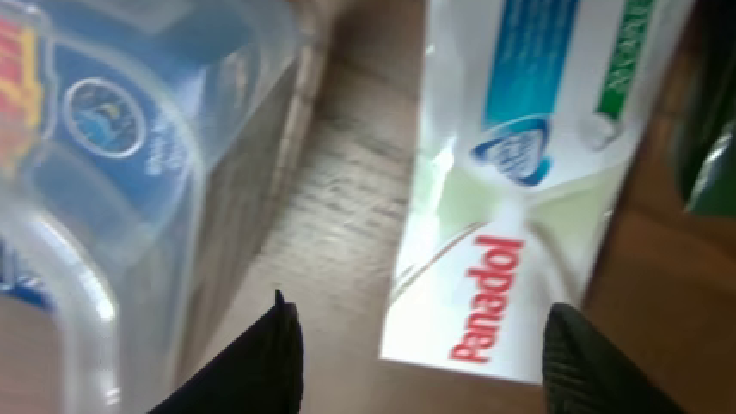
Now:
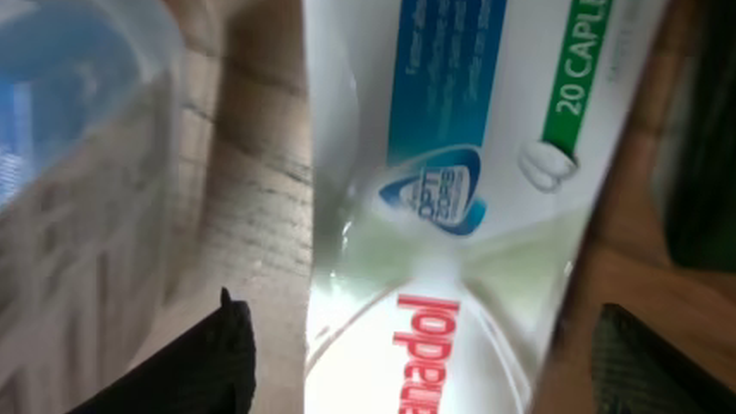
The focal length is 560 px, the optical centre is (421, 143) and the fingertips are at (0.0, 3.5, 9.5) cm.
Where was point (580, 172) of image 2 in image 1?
[622, 136]
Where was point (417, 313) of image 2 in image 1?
[489, 250]
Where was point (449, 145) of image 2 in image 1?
[528, 114]
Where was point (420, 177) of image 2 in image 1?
[504, 139]
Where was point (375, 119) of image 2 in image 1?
[476, 95]
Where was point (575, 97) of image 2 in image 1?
[621, 80]
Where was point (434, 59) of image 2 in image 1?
[522, 50]
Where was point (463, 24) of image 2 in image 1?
[545, 26]
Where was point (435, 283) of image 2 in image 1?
[506, 225]
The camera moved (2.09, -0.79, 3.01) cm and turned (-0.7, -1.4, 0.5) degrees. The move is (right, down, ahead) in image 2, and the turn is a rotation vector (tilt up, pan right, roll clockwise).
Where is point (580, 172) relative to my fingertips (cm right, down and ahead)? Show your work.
Match in image 1: (622, 136)
Lens distortion: small
Without the rotation = (622, 136) rotated by (0.7, 1.4, -0.5) degrees = (638, 127)
Disparity in x = 638 - 580 = 58 px
Pixels from centre = 638 - 421 = 217 px
Depth = (focal length × move right - pixels from centre × move ahead) / disparity = (560 × 2.09 - 217 × 3.01) / 58 = (1170.4 - 653.17) / 58 = 517.23 / 58 = 8.9 cm
Right of the camera = (x - centre x) × depth / focal length = (580 - 421) × 8.9 / 560 = 2.5 cm
Down from the camera = (y - centre y) × depth / focal length = (172 - 143) × 8.9 / 560 = 0.5 cm
From the fingertips = (right, down, depth) - fingertips = (2.5, 0.5, 8.9) - (0.0, 3.5, 9.5) = (2.5, -3.0, -0.6) cm
Between the fingers? no
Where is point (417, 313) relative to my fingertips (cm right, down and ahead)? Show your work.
Match in image 1: (489, 250)
Lens distortion: small
Without the rotation = (489, 250) rotated by (0.7, 1.4, -0.5) degrees = (504, 243)
Disparity in x = 504 - 417 = 87 px
Pixels from centre = 504 - 421 = 83 px
Depth = (focal length × move right - pixels from centre × move ahead) / disparity = (560 × 2.09 - 83 × 3.01) / 87 = (1170.4 - 249.83) / 87 = 920.57 / 87 = 10.6 cm
Right of the camera = (x - centre x) × depth / focal length = (417 - 421) × 10.6 / 560 = -0.1 cm
Down from the camera = (y - centre y) × depth / focal length = (313 - 143) × 10.6 / 560 = 3.2 cm
From the fingertips = (right, down, depth) - fingertips = (-0.1, 3.2, 10.6) - (0.0, 3.5, 9.5) = (-0.1, -0.3, 1.1) cm
Between the fingers? maybe
